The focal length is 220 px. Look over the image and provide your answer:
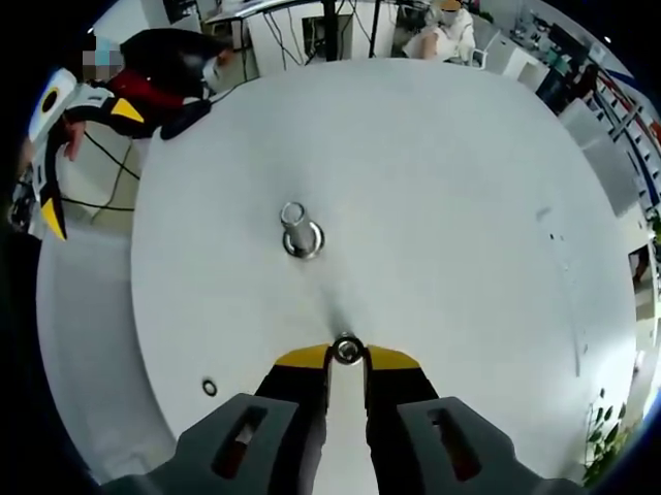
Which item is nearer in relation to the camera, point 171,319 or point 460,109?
point 171,319

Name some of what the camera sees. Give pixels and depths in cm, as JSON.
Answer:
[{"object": "small washer", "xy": [348, 350], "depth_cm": 11.7}]

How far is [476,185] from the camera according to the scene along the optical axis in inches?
9.10

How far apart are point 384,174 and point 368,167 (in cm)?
2.1

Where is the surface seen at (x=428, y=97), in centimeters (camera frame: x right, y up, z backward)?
(15.6, 26.9, -28.9)

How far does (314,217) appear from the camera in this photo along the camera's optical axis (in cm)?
21.6

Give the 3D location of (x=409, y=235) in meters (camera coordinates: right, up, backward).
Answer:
(0.071, 0.016, -0.210)

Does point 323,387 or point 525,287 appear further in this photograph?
point 525,287

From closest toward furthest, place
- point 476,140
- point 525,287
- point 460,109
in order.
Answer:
point 525,287 → point 476,140 → point 460,109

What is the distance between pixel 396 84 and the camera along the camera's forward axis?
0.980 ft

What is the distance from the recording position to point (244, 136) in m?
0.255

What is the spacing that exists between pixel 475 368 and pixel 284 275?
0.215 meters

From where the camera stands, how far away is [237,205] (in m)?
0.222

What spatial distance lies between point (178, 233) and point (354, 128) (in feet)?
0.854

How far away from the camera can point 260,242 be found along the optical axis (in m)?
0.208

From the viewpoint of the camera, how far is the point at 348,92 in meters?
0.285

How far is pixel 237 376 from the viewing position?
16.8 cm

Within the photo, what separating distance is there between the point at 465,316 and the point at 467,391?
0.270 ft
